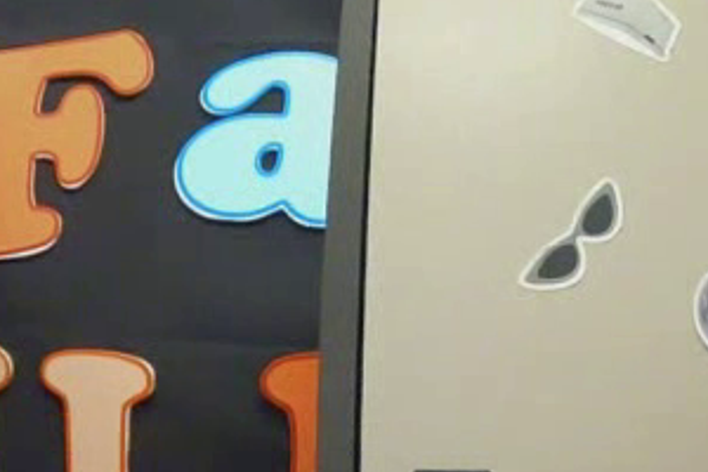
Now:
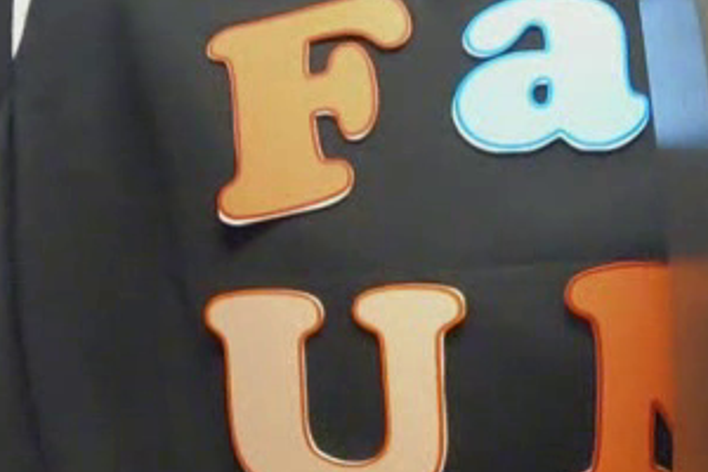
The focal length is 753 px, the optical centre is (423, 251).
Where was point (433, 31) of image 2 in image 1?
[173, 82]
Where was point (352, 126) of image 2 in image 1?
[70, 173]
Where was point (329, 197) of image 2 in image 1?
[34, 246]
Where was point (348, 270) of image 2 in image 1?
[43, 326]
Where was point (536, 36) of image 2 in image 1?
[277, 99]
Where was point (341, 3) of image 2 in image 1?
[88, 41]
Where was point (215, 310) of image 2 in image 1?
out of view
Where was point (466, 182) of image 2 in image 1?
[175, 247]
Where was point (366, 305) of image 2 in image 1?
[55, 367]
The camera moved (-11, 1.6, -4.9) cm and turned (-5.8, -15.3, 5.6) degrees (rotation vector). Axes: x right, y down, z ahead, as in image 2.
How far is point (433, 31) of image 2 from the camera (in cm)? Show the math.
In image 1: (173, 82)
Lens distortion: too large to triangulate
Estimated depth ≈ 91.3 cm
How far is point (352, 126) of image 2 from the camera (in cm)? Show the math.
In image 1: (70, 173)
Lens distortion: too large to triangulate
Estimated depth ≈ 90.4 cm
